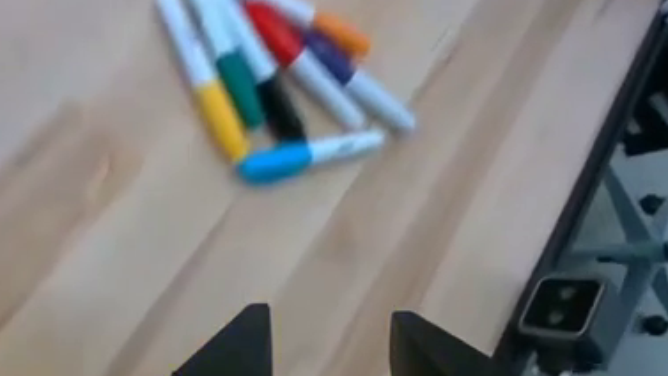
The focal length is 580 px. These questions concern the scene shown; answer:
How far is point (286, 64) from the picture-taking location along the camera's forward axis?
30.4 cm

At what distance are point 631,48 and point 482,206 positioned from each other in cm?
22.0

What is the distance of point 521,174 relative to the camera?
1.286 feet

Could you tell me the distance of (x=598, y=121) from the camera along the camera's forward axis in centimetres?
44.6

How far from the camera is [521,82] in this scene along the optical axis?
40.7cm

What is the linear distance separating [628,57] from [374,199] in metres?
0.281

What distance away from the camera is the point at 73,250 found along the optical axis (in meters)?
0.237

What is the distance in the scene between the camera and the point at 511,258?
1.220 ft

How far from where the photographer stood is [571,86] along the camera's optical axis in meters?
0.435

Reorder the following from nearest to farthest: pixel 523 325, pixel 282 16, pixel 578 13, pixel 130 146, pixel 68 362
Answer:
pixel 68 362 < pixel 130 146 < pixel 282 16 < pixel 523 325 < pixel 578 13

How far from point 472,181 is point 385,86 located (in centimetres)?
8.2

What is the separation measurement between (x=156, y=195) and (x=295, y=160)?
71 millimetres

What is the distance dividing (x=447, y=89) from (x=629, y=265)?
1.476m

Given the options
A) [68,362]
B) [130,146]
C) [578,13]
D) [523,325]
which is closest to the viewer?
[68,362]

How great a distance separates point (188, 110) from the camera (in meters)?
0.276

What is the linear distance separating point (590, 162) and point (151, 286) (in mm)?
331

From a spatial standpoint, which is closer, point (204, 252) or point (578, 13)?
point (204, 252)

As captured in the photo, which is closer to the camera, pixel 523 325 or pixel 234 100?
pixel 234 100

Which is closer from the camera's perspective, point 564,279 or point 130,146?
point 130,146

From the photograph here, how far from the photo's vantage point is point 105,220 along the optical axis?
0.246 metres

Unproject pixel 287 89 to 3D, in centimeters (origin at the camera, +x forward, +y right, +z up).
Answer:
(30.6, -2.5, 5.1)

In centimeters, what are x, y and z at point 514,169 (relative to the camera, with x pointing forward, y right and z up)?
(38.9, 11.8, 1.1)

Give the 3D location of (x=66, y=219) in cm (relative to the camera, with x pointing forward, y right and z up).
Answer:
(23.8, -11.5, -1.3)
